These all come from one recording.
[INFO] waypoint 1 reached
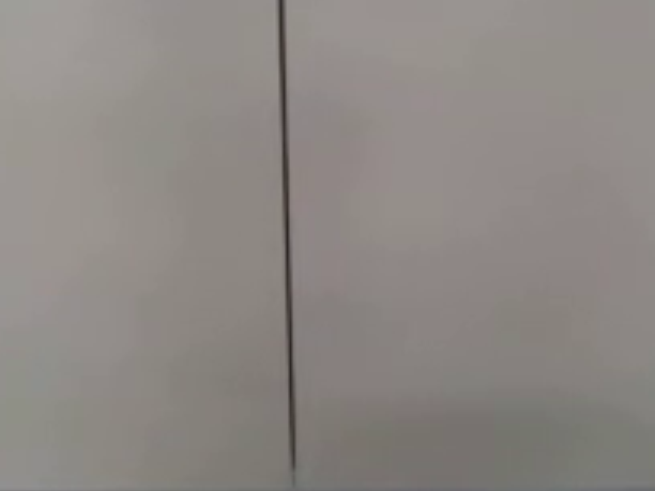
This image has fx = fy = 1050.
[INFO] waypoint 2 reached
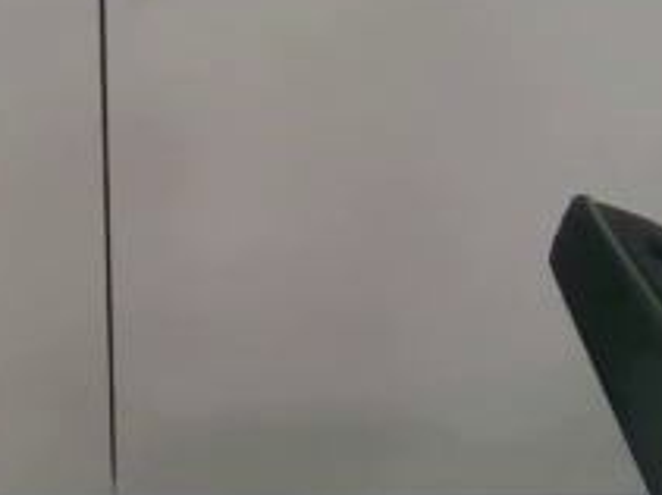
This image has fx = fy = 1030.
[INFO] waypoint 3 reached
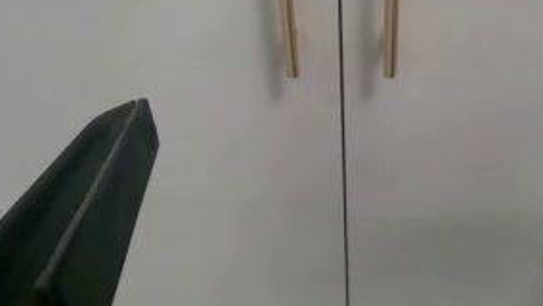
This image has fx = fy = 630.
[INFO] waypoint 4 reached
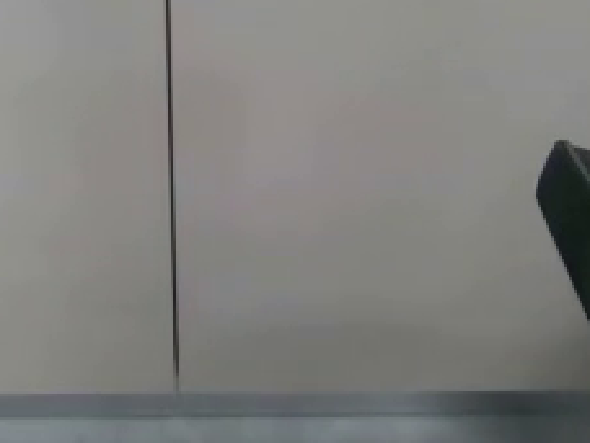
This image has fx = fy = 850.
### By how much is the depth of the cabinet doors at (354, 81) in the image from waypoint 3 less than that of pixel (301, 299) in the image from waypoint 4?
131 mm

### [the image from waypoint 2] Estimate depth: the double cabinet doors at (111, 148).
502 mm

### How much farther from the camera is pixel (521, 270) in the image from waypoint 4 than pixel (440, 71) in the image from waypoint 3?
153 mm

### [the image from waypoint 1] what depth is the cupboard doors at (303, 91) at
499 mm

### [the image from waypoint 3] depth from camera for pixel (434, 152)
568 mm

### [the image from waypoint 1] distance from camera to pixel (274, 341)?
612 mm

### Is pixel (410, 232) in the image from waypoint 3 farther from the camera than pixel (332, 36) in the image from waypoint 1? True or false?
true

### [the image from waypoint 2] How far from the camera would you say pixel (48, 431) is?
633 mm

